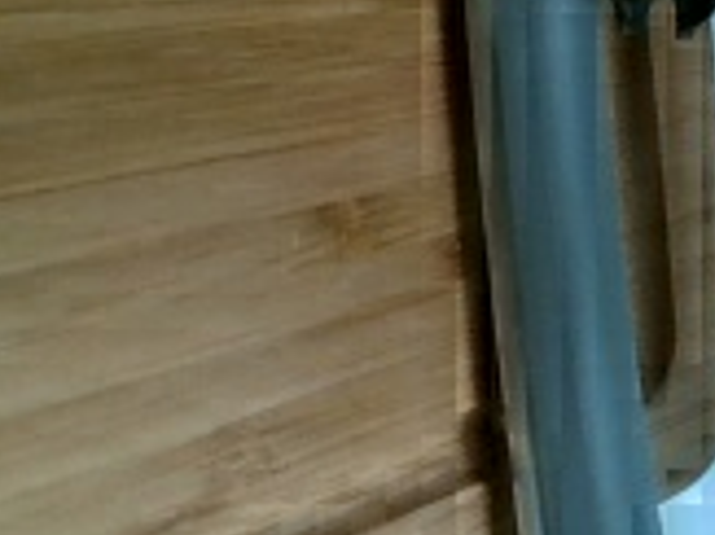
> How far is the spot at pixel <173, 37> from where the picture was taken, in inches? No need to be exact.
Its depth is about 6 inches.
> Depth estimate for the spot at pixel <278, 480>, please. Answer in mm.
I'd say 157 millimetres.
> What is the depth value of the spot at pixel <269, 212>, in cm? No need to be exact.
That's 16 centimetres.
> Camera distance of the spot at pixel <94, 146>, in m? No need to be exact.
Depth: 0.14 metres.
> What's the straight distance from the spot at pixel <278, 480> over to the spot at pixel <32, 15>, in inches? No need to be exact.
2 inches or so.
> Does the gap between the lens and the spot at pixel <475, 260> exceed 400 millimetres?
No.
